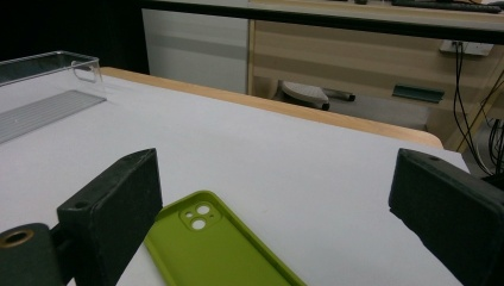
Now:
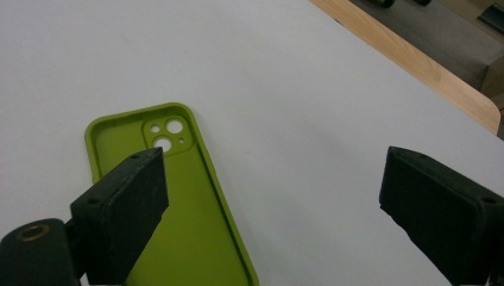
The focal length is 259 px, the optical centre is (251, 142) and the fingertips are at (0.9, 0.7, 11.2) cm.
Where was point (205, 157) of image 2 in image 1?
[235, 220]
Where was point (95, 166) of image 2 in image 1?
[154, 249]
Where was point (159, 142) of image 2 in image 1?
[195, 223]
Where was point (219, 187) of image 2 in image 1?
[255, 237]
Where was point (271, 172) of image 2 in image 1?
[291, 219]
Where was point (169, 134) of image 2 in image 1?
[201, 215]
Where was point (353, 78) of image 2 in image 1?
[321, 144]
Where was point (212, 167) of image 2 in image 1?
[244, 226]
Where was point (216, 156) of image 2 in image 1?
[244, 218]
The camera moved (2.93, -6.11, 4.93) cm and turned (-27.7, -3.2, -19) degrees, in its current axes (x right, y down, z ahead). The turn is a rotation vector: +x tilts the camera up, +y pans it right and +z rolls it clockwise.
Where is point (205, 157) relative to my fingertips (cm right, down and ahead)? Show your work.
Same point in image 1: (235, 220)
Lens distortion: small
Corrected for the turn = (235, 220) rotated by (27.7, 3.2, 19) degrees = (246, 87)
Shift in y = 87 − 157 = -70 px
Pixels from centre = 87 − 142 = -55 px
Depth = (focal length × move down − pixels from centre × move ahead) / shift = (259 × (-6.11) − (-55) × 4.93) / (-70) = (-1582.49 − (-271.15)) / (-70) = -1311.34 / (-70) = 18.7 cm
Right of the camera = (x − centre x) × depth / focal length = (205 − 251) × 18.7 / 259 = -3.3 cm
Down from the camera = (y − centre y) × depth / focal length = (157 − 142) × 18.7 / 259 = 1.1 cm
Offset = (right, down, depth) − fingertips = (-3.3, 1.1, 18.7) − (0.9, 0.7, 11.2) = (-4.2, 0.4, 7.5) cm
Would the fingertips close on that exact spot? no
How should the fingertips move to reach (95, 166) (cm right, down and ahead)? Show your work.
Same point in image 1: (154, 249)
Lens distortion: small
Corrected for the turn = (154, 249) rotated by (27.7, 3.2, 19) degrees = (167, 87)
Shift in y = 87 − 166 = -79 px
Pixels from centre = 87 − 142 = -55 px
Depth = (focal length × move down − pixels from centre × move ahead) / shift = (259 × (-6.11) − (-55) × 4.93) / (-79) = (-1582.49 − (-271.15)) / (-79) = -1311.34 / (-79) = 16.6 cm
Right of the camera = (x − centre x) × depth / focal length = (95 − 251) × 16.6 / 259 = -10.0 cm
Down from the camera = (y − centre y) × depth / focal length = (166 − 142) × 16.6 / 259 = 1.5 cm
Offset = (right, down, depth) − fingertips = (-10.0, 1.5, 16.6) − (0.9, 0.7, 11.2) = (-10.9, 0.8, 5.4) cm
Would the fingertips close on that exact spot? no
